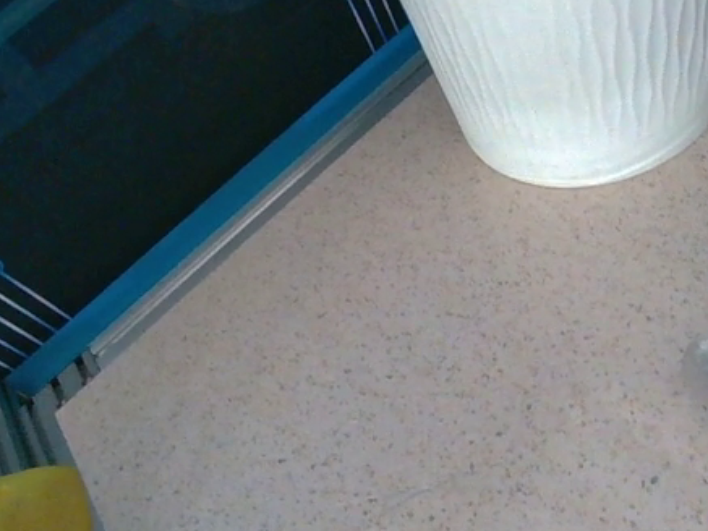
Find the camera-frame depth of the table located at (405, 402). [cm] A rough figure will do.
roughly 44 cm
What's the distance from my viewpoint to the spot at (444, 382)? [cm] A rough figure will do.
roughly 44 cm
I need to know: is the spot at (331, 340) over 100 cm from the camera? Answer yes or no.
no
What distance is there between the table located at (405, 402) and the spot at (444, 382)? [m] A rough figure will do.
roughly 0.03 m
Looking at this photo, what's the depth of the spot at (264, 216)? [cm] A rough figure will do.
roughly 63 cm
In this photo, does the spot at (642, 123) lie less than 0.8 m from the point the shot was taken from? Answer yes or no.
yes
